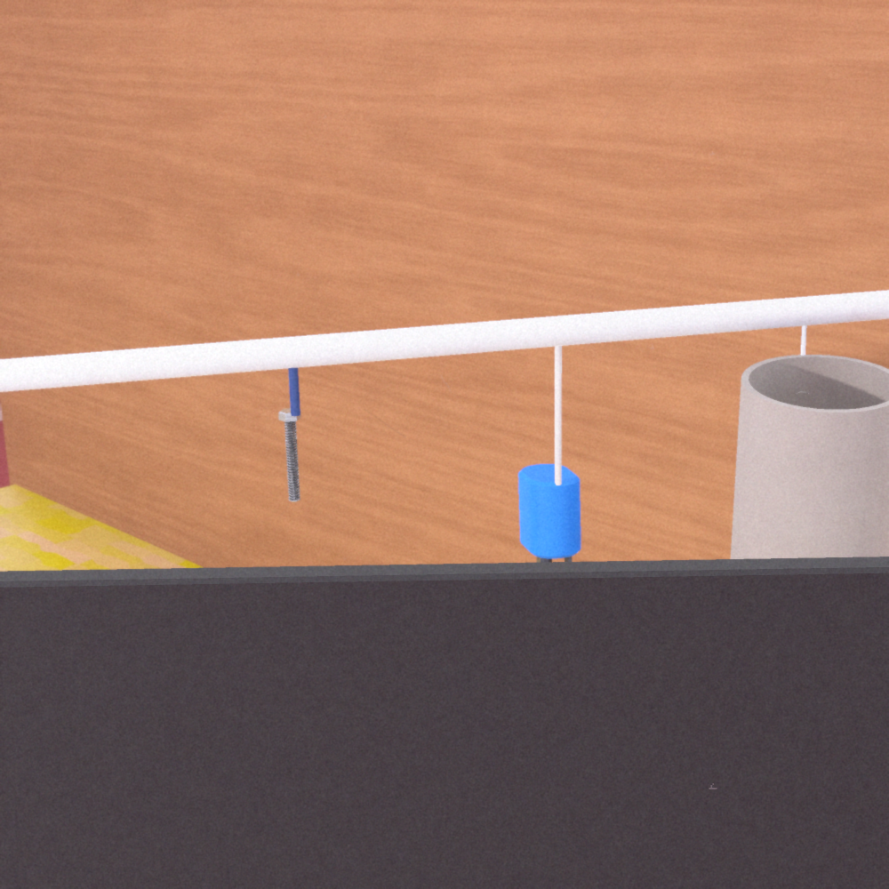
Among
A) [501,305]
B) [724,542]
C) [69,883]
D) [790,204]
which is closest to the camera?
[69,883]

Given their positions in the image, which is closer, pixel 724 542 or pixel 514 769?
pixel 514 769

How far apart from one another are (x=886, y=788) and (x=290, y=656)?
139 millimetres

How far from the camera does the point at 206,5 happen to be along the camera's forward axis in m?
1.261

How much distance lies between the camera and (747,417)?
2.090 feet

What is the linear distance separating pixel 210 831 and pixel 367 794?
38mm

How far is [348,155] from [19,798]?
0.873 meters

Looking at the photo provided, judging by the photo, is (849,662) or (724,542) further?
(724,542)

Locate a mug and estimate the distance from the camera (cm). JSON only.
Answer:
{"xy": [812, 460], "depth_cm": 61.9}

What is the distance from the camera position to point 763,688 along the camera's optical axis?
0.348 m

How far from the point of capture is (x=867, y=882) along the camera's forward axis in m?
0.363

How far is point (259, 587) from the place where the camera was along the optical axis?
0.342 m

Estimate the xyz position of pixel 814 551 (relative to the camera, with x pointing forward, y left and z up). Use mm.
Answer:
(634, -150, -44)

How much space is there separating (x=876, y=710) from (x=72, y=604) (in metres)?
0.181

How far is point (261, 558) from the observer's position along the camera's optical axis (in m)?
1.388

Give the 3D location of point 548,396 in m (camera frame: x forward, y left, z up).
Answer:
(1.085, -0.072, 0.033)

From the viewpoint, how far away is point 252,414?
134.8 cm

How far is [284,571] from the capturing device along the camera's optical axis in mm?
346
